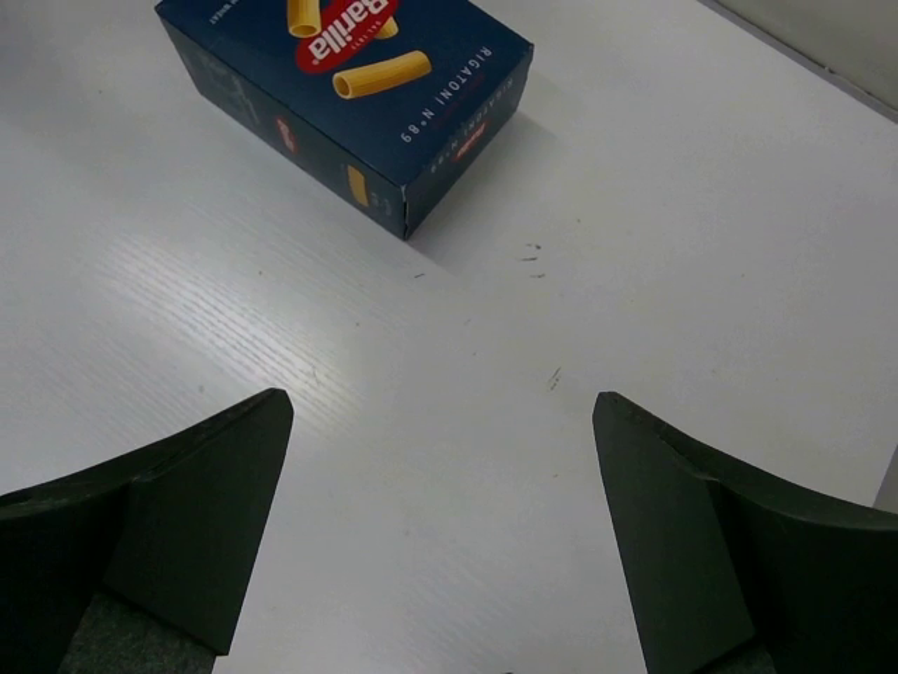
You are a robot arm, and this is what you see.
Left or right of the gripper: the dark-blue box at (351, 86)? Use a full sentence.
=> Relative to the gripper, the dark-blue box at (351, 86) is on the left.
